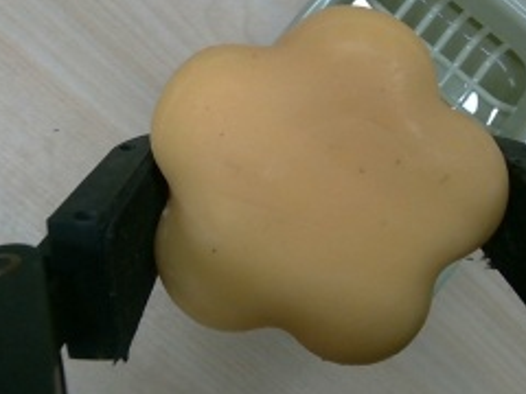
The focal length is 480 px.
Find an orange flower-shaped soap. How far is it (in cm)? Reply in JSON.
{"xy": [336, 178], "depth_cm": 7.5}
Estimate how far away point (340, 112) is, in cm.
7.5
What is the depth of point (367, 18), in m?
0.08
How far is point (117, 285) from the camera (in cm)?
6.9
